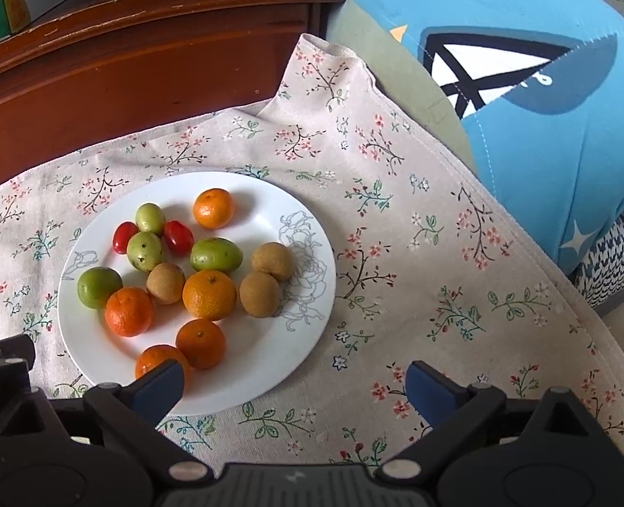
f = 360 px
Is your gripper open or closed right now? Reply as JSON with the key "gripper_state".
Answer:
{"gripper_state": "open"}
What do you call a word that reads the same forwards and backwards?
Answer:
A palindrome
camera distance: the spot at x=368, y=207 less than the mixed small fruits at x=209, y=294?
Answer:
Nope.
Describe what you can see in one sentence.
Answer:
A white plate of small orange, green, red and brown fruits sits on a floral cloth in front of my gripper, with a reddish-brown wooden surface and a blue patterned fabric behind it.
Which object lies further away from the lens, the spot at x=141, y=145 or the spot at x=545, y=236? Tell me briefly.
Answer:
The spot at x=141, y=145 is farther.
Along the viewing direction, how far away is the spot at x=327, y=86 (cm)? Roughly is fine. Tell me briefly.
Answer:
Looks like 33 centimetres.
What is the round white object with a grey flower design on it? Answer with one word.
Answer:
Plate
